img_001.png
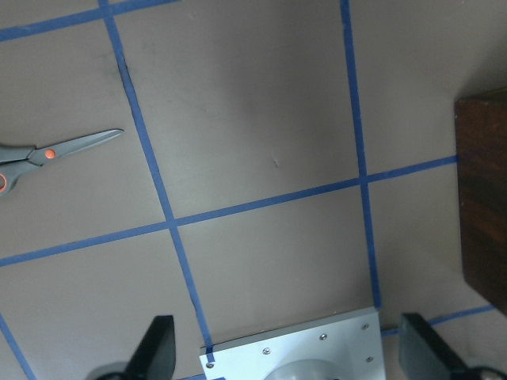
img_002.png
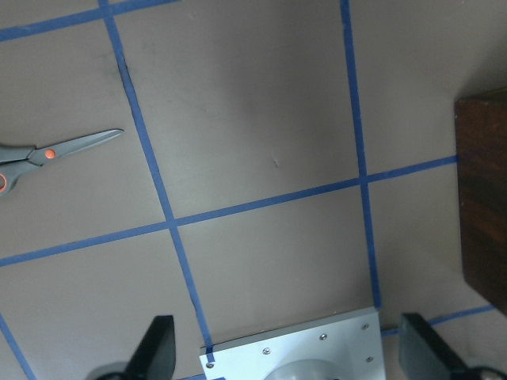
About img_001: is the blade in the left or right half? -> Left
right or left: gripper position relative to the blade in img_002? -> Right
